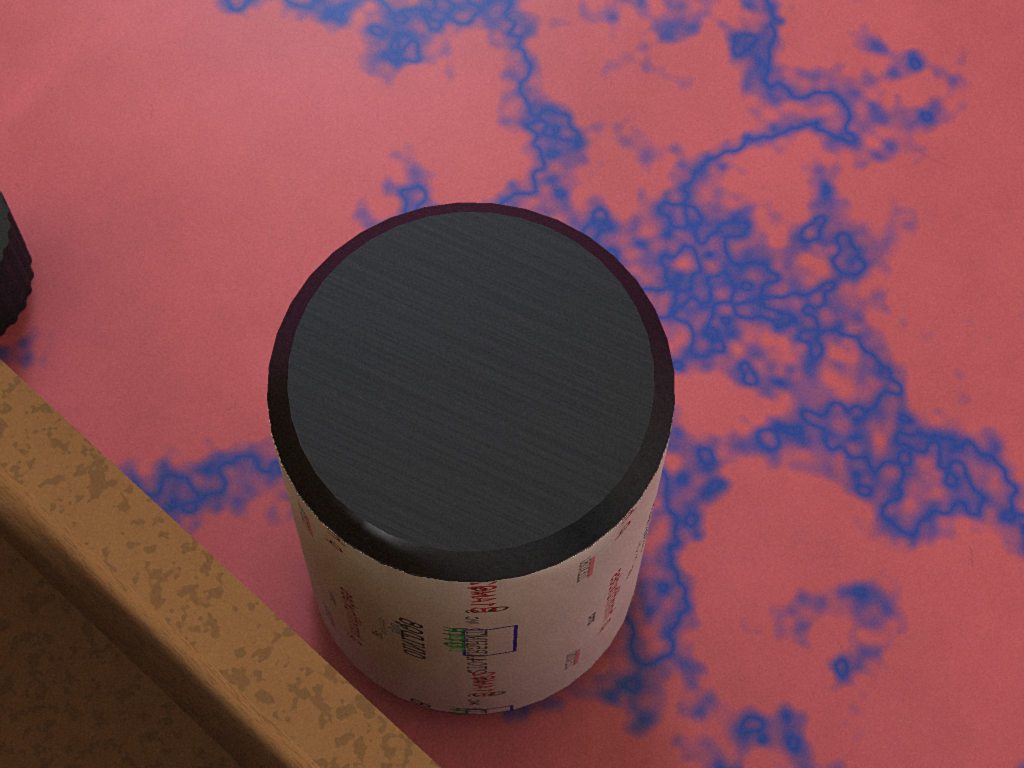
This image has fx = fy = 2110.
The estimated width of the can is 72 mm.
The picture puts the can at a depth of 373 mm.
